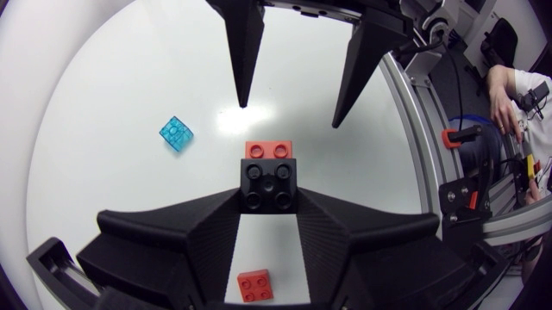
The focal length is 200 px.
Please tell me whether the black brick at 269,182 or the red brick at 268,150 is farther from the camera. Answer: That would be the red brick.
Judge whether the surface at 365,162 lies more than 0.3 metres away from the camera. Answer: no
